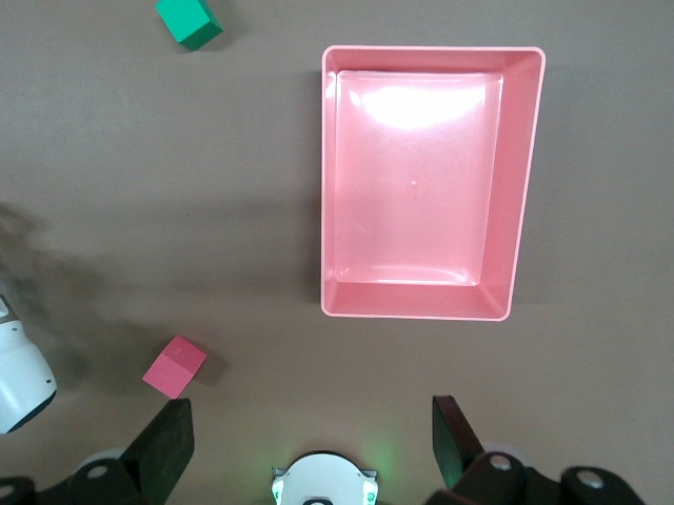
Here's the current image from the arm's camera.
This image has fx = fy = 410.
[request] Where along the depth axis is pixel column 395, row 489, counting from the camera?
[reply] The camera is separated from pixel column 395, row 489 by 0.734 m.
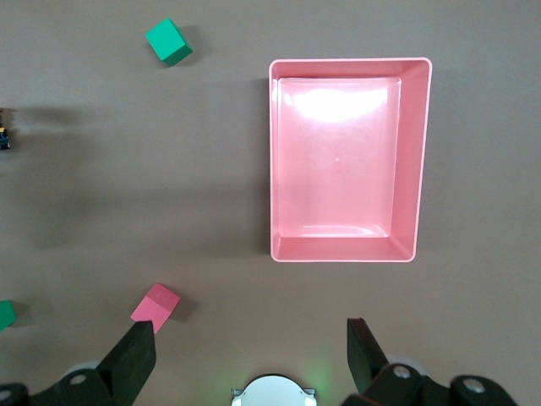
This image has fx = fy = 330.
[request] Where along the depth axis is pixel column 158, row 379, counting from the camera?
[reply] The camera is separated from pixel column 158, row 379 by 0.739 m.
